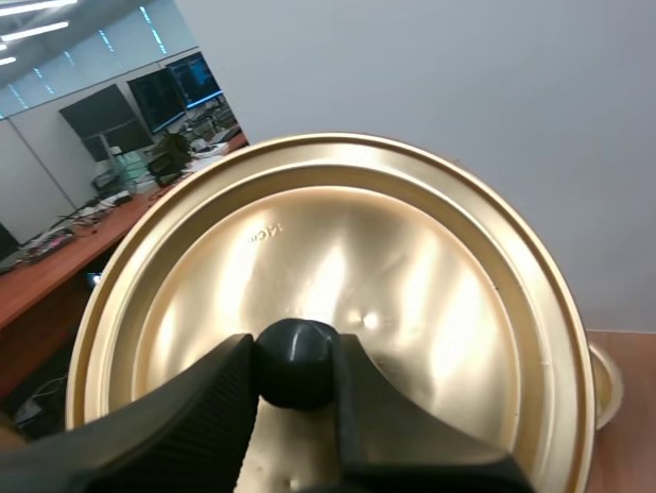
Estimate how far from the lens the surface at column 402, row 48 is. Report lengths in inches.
roughly 17.8 in
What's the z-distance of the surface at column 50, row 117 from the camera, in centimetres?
roughly 251.9 cm
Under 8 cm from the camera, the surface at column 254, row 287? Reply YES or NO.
NO
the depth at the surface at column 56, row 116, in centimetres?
roughly 254.5 cm
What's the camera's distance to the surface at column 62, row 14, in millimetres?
roughly 3037 mm
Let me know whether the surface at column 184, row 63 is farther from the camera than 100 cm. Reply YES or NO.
YES
